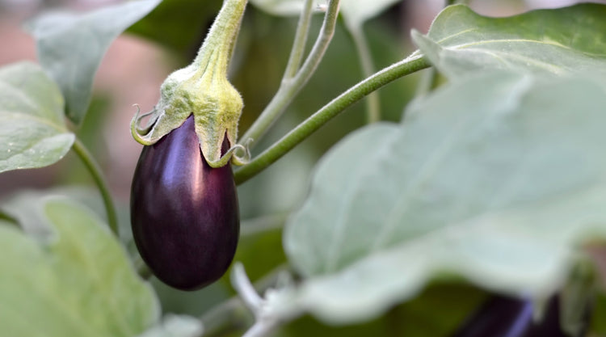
Who's closer to the camera, the curled calyx tip @ <136, 128> or the surface at <503, 139>? the surface at <503, 139>
What's the camera's distance to the plant stem @ <330, 113>? 46.9 cm
i need the depth for the surface at <511, 36> 50.1 cm
Roughly how far is the plant stem @ <330, 113> from the curled calyx tip @ <136, 128> in the actual scene? 9.2 cm
Find the depth of the surface at <2, 159>. 47.5 cm
What's the 3D distance the surface at <2, 159> to the surface at <511, 36>? 25.9 cm
Need depth of the surface at <590, 38> from the camera. 49.9 cm
What is the direct line distance between the surface at <590, 38> and the surface at <503, 139>? 17.6 cm
